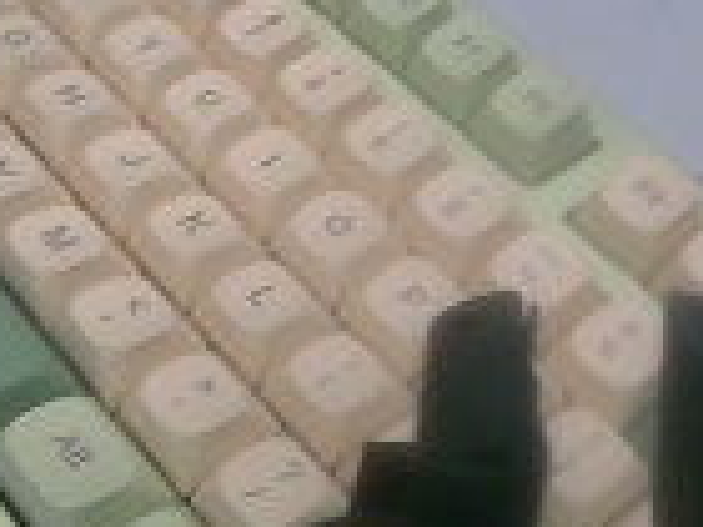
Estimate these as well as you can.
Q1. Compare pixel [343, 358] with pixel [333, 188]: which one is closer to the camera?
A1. pixel [343, 358]

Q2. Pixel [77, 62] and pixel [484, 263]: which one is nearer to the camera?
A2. pixel [484, 263]

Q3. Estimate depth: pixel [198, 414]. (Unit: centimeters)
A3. 16.0 centimetres

